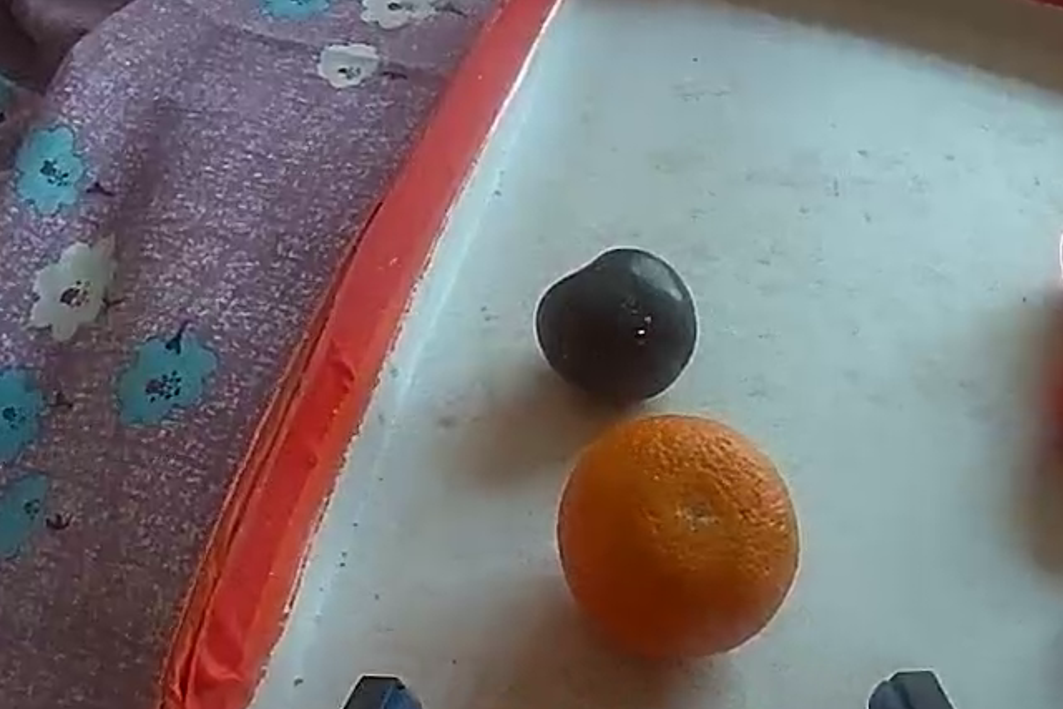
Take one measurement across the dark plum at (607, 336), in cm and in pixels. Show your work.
Physical size ≈ 2.8 cm
Opposite edges: (553, 370), (688, 288)
Size in the image = √((688 − 553)² + (370 − 288)²) = 158 px
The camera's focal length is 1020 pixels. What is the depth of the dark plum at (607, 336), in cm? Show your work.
Depth = focal length × physical size / size in the image = 1020 × 2.8 / 158 = 18.1 cm
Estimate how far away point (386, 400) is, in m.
0.18
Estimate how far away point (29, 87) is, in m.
0.28
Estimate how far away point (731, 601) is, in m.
0.14
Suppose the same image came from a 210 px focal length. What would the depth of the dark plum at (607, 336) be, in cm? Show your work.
Depth = focal length × physical size / size in the image = 210 × 2.8 / 158 = 3.7 cm
